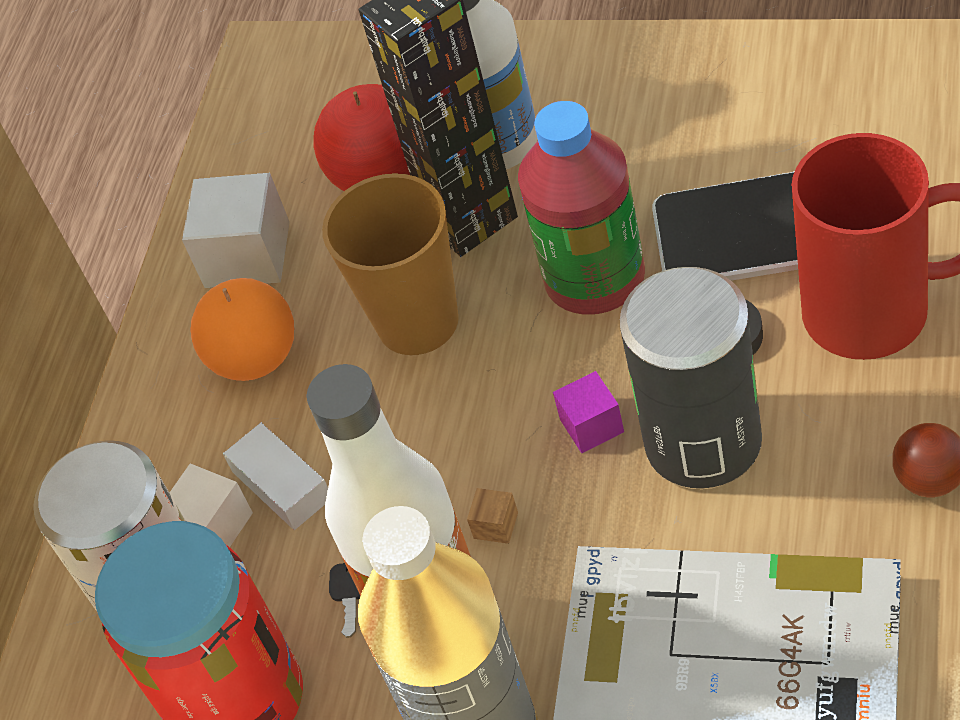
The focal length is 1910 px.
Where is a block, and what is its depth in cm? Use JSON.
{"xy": [492, 515], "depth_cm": 105.1}
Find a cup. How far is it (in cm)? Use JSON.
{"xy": [390, 235], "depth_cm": 114.5}
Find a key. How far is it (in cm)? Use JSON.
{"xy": [344, 594], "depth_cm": 105.9}
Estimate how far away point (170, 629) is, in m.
0.915
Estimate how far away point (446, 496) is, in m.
0.925
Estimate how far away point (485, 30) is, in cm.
115.0
